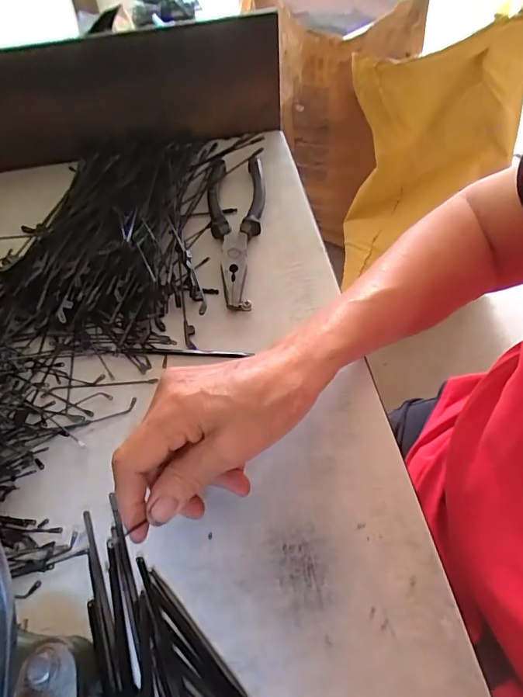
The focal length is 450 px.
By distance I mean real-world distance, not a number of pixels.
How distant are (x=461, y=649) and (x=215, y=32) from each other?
531 mm

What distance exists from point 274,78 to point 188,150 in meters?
0.122

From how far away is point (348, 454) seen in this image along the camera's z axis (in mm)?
311

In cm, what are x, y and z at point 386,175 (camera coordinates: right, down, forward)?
(29.5, -40.8, 106.6)

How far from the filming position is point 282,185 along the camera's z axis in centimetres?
45.7

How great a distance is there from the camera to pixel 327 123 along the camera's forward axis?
107.0cm

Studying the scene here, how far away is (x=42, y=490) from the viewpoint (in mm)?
305

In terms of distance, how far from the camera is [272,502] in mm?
292

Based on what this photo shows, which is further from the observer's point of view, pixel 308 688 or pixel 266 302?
pixel 266 302

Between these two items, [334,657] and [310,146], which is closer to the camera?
[334,657]

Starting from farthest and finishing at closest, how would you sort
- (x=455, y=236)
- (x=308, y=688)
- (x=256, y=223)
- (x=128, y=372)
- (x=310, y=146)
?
1. (x=310, y=146)
2. (x=256, y=223)
3. (x=128, y=372)
4. (x=455, y=236)
5. (x=308, y=688)

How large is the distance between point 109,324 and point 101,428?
0.295ft

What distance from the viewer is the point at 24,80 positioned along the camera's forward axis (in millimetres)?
434

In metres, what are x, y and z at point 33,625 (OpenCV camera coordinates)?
(-0.132, 0.161, 0.263)

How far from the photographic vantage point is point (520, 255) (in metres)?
0.313

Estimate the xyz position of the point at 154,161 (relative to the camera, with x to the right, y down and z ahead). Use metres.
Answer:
(-0.104, -0.181, 0.438)

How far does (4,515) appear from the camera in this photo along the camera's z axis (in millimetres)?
295

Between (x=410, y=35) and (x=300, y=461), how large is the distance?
44.11 inches

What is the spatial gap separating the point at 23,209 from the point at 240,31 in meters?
0.278

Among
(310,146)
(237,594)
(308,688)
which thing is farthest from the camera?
(310,146)

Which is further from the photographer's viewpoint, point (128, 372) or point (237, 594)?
point (128, 372)

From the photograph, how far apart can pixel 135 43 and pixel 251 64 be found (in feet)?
0.381

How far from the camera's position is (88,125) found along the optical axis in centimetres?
47.3
